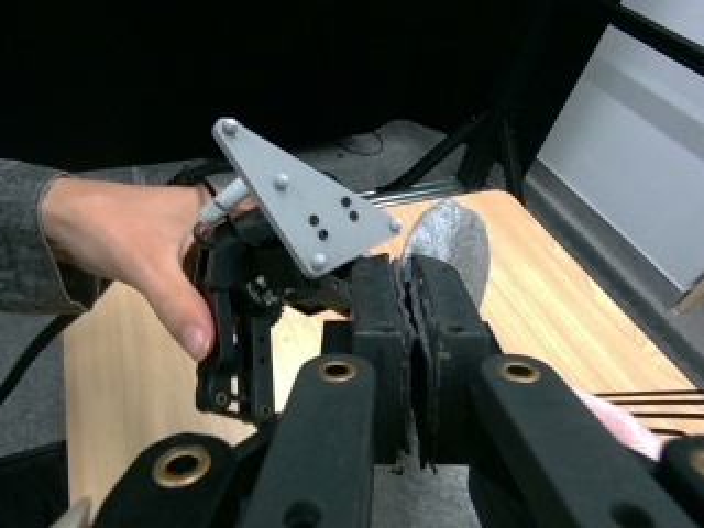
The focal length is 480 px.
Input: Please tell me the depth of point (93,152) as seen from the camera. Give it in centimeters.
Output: 133.0cm.
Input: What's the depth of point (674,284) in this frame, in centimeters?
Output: I'd say 142.8cm.
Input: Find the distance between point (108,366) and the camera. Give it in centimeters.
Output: Roughly 43.6cm from the viewpoint.
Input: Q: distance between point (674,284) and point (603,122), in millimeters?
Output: Around 559mm, point to point.
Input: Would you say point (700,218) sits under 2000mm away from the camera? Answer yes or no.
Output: yes
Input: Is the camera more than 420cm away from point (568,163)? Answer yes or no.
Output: no
